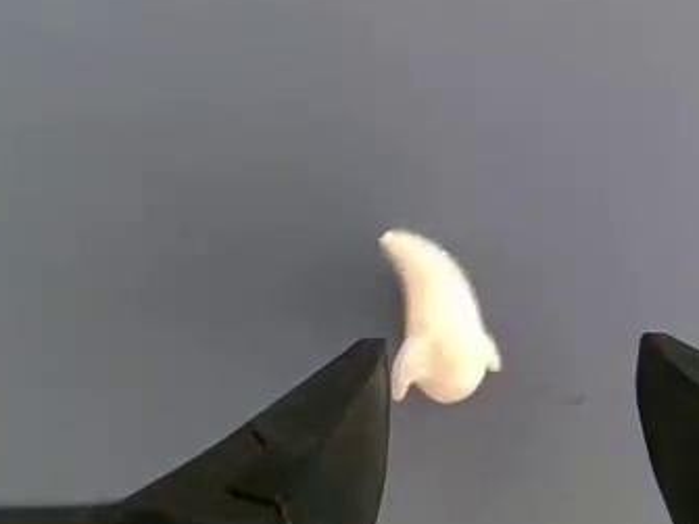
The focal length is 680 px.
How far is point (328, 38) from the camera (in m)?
0.117
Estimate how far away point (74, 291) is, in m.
0.112
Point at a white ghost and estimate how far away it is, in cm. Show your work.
Location: (449, 358)
Opposite edges: (436, 246), (447, 402)
Span in the image = sqrt((447 - 436)^2 + (402 - 246)^2) = 156 px
True span ≈ 2.9 cm
Distance = focal length * true span / span in the image = 680 * 2.9 / 156 = 12.6 cm
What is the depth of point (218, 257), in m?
0.117
